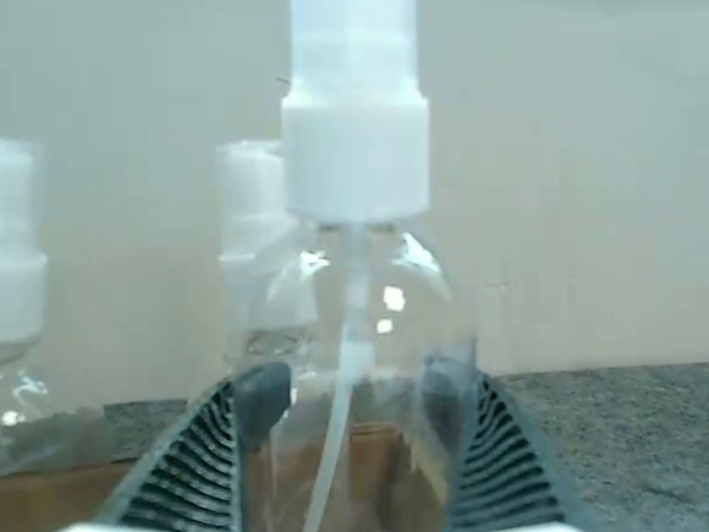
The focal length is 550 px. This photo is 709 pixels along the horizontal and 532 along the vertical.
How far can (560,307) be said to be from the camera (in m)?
0.304

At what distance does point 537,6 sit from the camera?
247 millimetres

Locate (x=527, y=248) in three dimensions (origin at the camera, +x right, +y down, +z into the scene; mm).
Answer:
(92, -9, 289)

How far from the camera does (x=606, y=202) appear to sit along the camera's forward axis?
288 millimetres

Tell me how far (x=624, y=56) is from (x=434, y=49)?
0.312 ft

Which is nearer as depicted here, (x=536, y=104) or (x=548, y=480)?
(x=548, y=480)

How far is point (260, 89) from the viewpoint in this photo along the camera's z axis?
0.796ft

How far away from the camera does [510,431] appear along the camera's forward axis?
96mm

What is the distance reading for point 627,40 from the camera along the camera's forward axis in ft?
0.851

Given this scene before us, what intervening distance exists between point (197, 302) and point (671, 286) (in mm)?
263

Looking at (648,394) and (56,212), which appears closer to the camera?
(56,212)

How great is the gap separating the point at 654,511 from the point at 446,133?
7.22 inches

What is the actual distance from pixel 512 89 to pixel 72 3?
0.190 meters

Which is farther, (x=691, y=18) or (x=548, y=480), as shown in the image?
(x=691, y=18)

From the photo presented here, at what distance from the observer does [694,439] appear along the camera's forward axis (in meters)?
0.259

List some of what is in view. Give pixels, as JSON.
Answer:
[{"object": "capped bottle", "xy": [352, 279]}]

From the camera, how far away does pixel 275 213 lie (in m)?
0.122

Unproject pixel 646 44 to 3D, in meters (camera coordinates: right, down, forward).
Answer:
(0.141, -0.107, 0.262)
